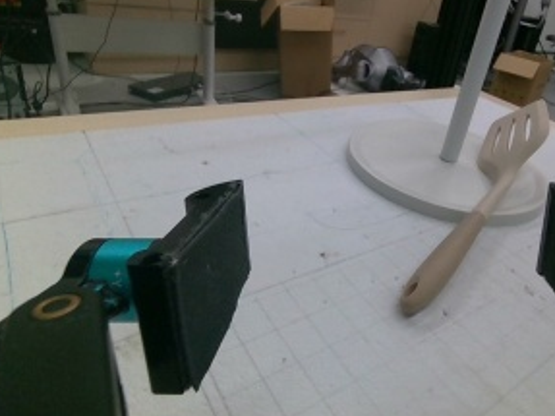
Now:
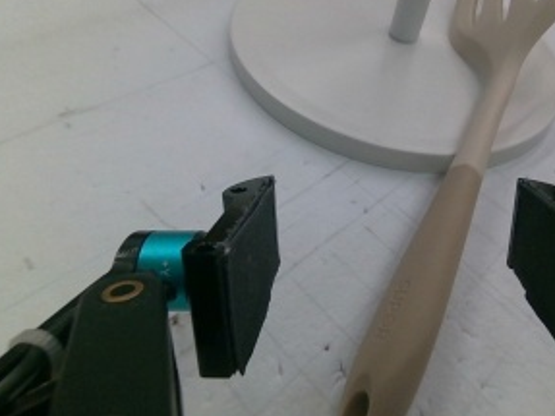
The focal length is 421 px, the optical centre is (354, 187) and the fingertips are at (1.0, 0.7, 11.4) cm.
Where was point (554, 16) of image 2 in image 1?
[535, 148]
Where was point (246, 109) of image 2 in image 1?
[355, 183]
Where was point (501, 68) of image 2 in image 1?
[504, 174]
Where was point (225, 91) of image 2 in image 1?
[343, 174]
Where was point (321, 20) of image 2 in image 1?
[400, 147]
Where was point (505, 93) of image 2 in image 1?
[506, 185]
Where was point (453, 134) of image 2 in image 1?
[473, 204]
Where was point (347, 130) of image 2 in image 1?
[411, 193]
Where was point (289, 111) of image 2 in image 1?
[379, 182]
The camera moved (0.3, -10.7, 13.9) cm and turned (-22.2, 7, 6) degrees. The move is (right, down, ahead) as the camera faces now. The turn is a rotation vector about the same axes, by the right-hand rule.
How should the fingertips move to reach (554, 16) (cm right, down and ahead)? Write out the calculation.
Same point in image 1: (535, 148)
Lens distortion: small
Corrected for the turn = (535, 148) rotated by (22.2, -7, -6) degrees = (481, -44)
Shift in x = 481 - 554 = -73 px
Pixels from centre = 481 - 354 = 127 px
Depth = (focal length × move right - pixels from centre × move ahead) / shift = (421 × 0.3 - 127 × 13.9) / (-73) = (126.3 - 1765.3) / (-73) = -1639 / (-73) = 22.5 cm
Right of the camera = (x - centre x) × depth / focal length = (554 - 354) × 22.5 / 421 = 10.7 cm
Down from the camera = (y - centre y) × depth / focal length = (16 - 187) × 22.5 / 421 = -9.1 cm
From the fingertips = (right, down, depth) - fingertips = (10.7, -9.1, 22.5) - (1.0, 0.7, 11.4) = (9.7, -9.8, 11.1) cm
Would closing now pinch that exact spot? no
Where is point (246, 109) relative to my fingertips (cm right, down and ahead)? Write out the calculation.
Same point in image 1: (355, 183)
Lens distortion: small
Corrected for the turn = (355, 183) rotated by (22.2, -7, -6) degrees = (291, 13)
Shift in y = 13 - 109 = -96 px
Pixels from centre = 13 - 187 = -174 px
Depth = (focal length × move down - pixels from centre × move ahead) / shift = (421 × (-10.7) - (-174) × 13.9) / (-96) = (-4504.7 - (-2418.6)) / (-96) = -2086.1 / (-96) = 21.7 cm
Right of the camera = (x - centre x) × depth / focal length = (246 - 354) × 21.7 / 421 = -5.6 cm
Down from the camera = (y - centre y) × depth / focal length = (109 - 187) × 21.7 / 421 = -4.0 cm
From the fingertips = (right, down, depth) - fingertips = (-5.6, -4.0, 21.7) - (1.0, 0.7, 11.4) = (-6.6, -4.7, 10.3) cm
Would closing now pinch that exact spot? no
